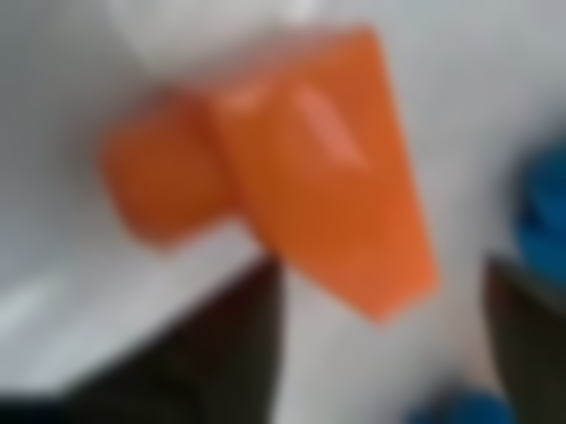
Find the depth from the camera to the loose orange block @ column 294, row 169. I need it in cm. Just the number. 10
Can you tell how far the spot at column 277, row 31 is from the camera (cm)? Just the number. 13
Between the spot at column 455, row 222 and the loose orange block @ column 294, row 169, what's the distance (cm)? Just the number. 9
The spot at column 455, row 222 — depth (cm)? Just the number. 17
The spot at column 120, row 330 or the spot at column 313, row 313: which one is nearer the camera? spot at column 120, row 330
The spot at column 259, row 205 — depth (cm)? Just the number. 10
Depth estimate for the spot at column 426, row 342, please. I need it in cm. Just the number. 18
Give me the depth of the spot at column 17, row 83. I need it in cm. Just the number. 11
